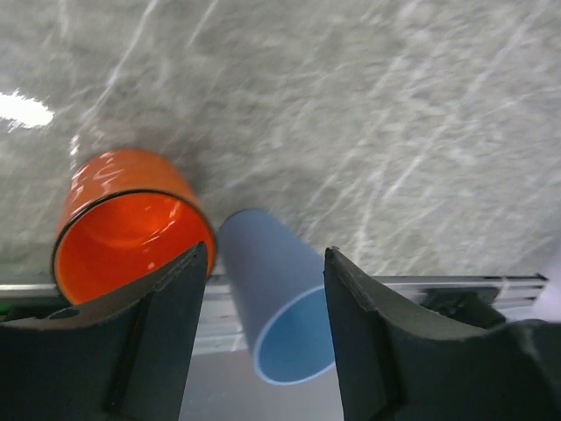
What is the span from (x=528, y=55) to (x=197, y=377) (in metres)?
0.515

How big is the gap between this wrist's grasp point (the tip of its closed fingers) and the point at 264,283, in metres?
0.075

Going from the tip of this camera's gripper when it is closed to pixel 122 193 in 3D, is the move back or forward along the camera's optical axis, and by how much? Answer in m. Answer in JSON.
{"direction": "forward", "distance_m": 0.022}

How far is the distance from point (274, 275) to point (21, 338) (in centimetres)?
18.0

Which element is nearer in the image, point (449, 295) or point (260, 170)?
point (260, 170)

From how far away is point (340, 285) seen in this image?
11.3 cm

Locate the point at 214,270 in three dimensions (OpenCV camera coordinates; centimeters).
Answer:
(-6.2, 5.5, 32.5)

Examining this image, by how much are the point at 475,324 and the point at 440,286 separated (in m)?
0.083

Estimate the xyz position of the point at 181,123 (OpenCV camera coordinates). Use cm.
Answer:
(-7.1, -6.6, 25.1)

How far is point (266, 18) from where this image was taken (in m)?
0.243

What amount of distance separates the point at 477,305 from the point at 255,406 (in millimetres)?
374

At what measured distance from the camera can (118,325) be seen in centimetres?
7.0

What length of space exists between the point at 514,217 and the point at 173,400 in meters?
0.592

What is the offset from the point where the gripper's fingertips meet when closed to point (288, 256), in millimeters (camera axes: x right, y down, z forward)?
(12, 12, 87)

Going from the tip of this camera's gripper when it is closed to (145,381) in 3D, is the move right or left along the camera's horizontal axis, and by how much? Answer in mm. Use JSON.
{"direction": "left", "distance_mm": 27}

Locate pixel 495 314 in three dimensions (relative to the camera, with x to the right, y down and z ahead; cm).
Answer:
(33.3, 15.6, 52.2)

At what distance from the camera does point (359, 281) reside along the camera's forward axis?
0.103m

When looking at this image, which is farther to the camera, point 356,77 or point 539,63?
point 539,63

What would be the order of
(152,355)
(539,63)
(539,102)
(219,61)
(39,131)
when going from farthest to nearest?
(539,102)
(539,63)
(219,61)
(39,131)
(152,355)

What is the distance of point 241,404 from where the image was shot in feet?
1.443

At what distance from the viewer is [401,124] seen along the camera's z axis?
0.344m

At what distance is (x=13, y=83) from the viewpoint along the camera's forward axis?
19.9cm

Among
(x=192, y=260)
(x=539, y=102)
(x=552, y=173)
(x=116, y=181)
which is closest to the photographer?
(x=192, y=260)

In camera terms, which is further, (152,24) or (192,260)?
(152,24)

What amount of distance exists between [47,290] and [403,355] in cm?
28.9

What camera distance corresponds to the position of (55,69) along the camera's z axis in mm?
205

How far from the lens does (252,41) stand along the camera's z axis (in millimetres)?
246
